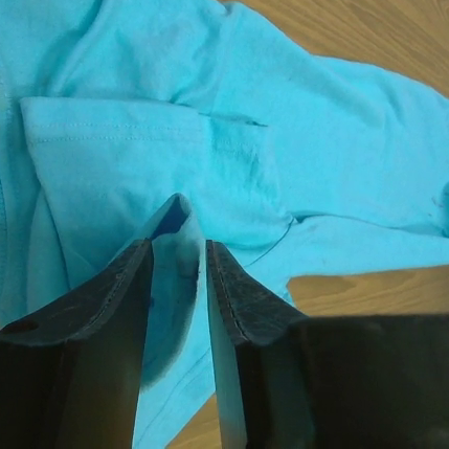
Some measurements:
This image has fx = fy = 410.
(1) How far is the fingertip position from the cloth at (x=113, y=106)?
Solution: 8.3 cm.
